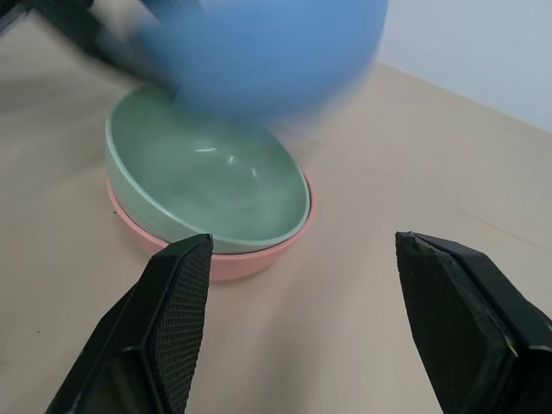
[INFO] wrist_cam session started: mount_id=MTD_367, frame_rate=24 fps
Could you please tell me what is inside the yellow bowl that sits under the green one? The bowl under the green one is actually pink, not yellow, and the green bowl is sitting inside it.
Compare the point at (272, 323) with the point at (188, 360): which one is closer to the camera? the point at (188, 360)
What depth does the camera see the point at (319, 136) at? 39.4 cm
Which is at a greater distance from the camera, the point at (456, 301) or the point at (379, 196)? the point at (379, 196)
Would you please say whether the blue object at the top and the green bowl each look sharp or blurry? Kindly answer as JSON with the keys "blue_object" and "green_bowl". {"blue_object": "blurry", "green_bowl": "sharp"}
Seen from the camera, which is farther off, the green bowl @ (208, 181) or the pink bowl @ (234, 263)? the green bowl
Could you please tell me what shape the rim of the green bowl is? Round, like a circle
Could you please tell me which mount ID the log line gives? The mount ID in the log line is MTD_367.
